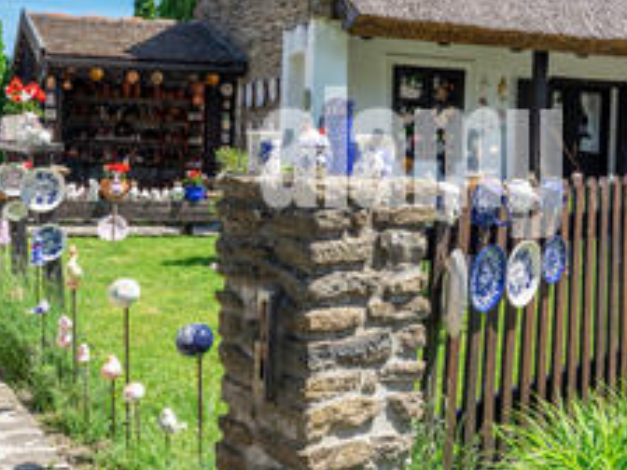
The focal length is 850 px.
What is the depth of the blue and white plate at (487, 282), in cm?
347.5
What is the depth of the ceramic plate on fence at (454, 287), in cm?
326.6
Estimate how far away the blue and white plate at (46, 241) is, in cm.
547.7
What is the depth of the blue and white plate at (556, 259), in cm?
397.4
